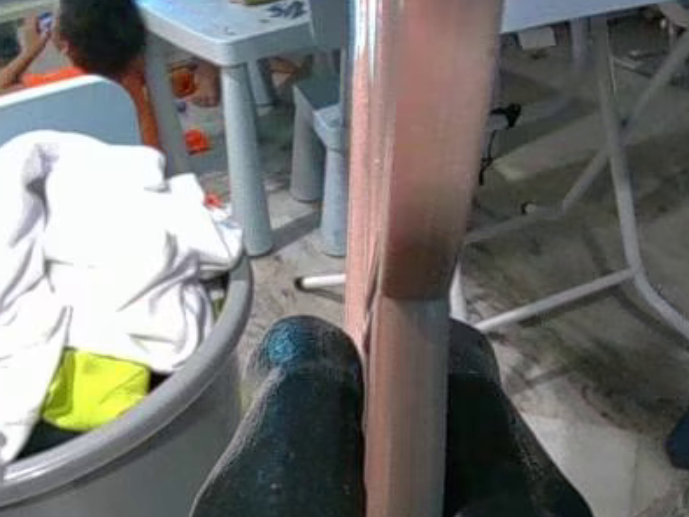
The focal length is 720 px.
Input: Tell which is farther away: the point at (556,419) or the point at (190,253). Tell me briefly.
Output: The point at (556,419) is further away.
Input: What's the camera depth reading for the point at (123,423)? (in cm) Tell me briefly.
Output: Its depth is about 37.9 cm.
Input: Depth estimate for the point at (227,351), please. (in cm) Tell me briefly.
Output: Around 44.1 cm.
